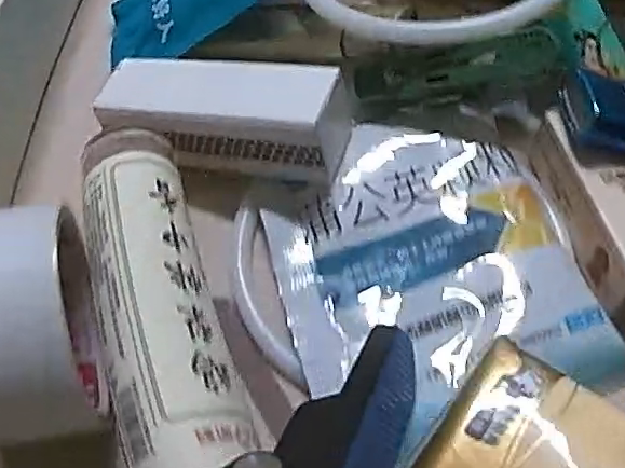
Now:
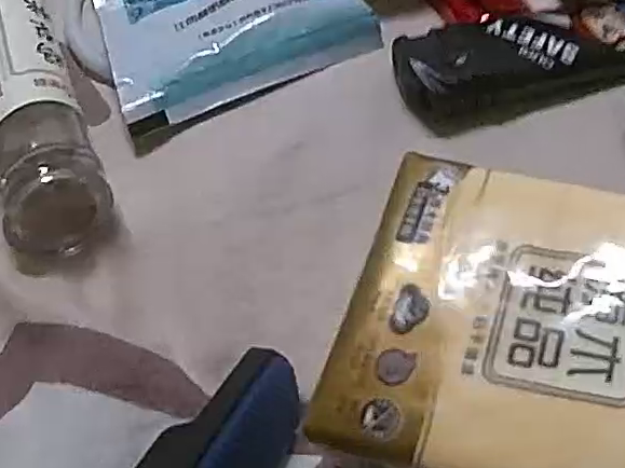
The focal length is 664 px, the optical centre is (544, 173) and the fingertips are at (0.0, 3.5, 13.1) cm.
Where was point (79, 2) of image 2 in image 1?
[247, 243]
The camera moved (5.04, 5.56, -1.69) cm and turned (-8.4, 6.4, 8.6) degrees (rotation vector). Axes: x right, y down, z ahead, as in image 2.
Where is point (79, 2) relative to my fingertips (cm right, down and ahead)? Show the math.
Match in image 1: (247, 243)
Lens distortion: too large to triangulate
Depth by eye ≈ 14.7 cm
Right of the camera ≈ -12.9 cm
Down from the camera ≈ -4.8 cm
Offset = (right, down, depth) − fingertips = (-12.9, -4.8, 14.7) − (0.0, 3.5, 13.1) = (-12.9, -8.3, 1.6) cm
Would closing now pinch that exact spot? no
